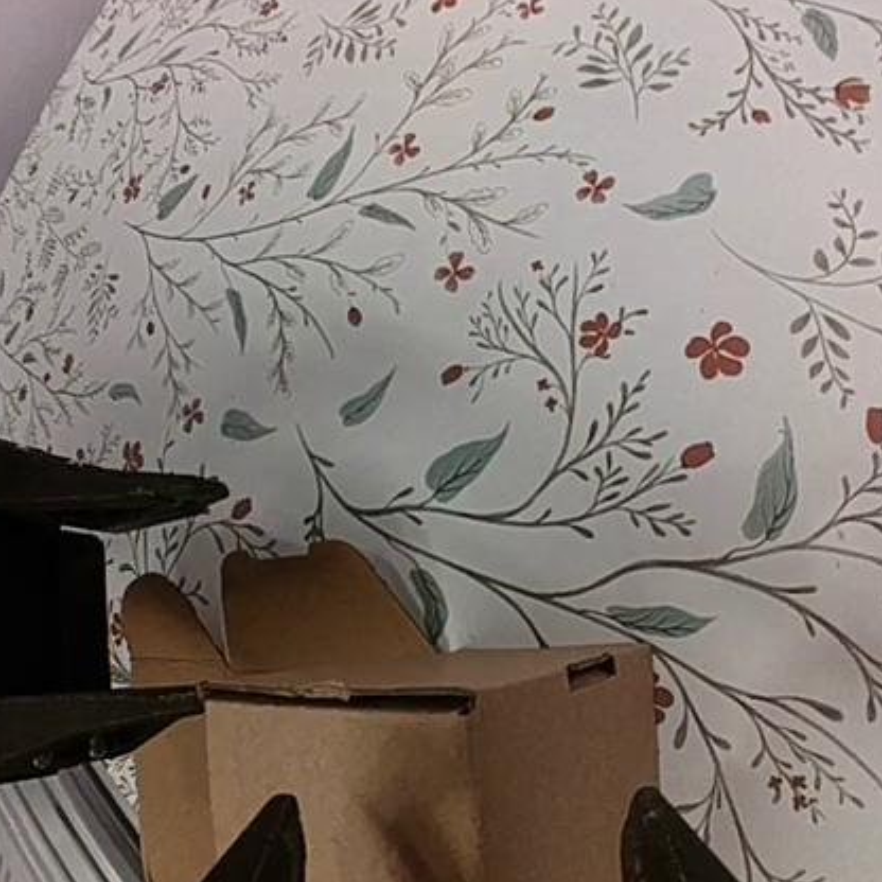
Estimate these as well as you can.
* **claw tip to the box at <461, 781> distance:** 0.7 centimetres.
